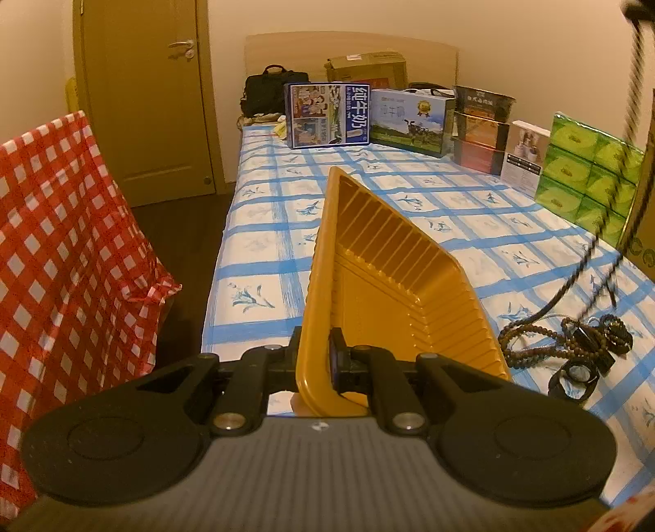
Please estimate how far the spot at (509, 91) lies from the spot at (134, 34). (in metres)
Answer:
2.27 metres
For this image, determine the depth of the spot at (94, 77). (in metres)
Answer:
1.30 metres
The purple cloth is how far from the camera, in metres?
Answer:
I can't answer that: there isn't a purple cloth in the photo.
